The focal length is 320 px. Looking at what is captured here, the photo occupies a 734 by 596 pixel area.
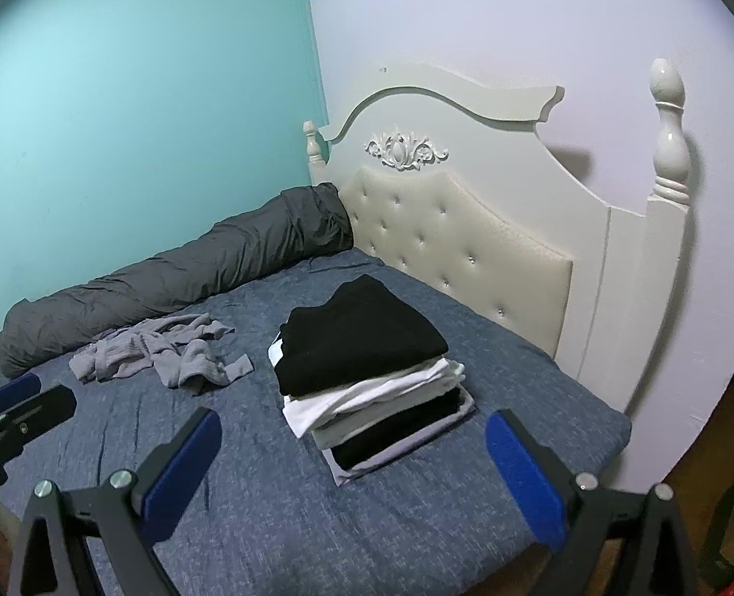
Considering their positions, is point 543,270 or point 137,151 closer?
point 543,270

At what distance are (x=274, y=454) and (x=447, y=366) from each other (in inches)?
13.39

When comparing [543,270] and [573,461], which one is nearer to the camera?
[573,461]

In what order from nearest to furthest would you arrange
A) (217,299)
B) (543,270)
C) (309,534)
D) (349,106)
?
(309,534) → (543,270) → (349,106) → (217,299)

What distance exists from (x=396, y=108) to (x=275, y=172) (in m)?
0.800

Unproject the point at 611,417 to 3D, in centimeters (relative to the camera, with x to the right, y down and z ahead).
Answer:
(42.1, 19.2, 40.1)

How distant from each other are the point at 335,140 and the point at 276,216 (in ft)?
1.240

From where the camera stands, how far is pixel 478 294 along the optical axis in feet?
2.401

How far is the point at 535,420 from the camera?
0.447m

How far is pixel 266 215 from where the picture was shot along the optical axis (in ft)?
4.049

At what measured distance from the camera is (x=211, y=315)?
101.3 cm

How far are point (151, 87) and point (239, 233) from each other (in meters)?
0.851

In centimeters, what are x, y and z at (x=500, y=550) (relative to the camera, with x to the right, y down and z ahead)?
(17.5, 31.3, 28.5)

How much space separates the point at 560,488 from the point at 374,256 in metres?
1.111

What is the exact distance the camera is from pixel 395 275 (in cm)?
100.8

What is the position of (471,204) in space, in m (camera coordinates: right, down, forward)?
(0.228, -0.206, 0.660)

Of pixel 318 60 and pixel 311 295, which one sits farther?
pixel 318 60

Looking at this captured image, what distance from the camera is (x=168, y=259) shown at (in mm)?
1132

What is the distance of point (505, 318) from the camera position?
2.211 feet

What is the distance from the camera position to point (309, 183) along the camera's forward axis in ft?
4.822

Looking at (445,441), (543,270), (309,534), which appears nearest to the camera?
(309,534)

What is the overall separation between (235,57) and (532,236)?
143.4cm

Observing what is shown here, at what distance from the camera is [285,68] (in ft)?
3.936
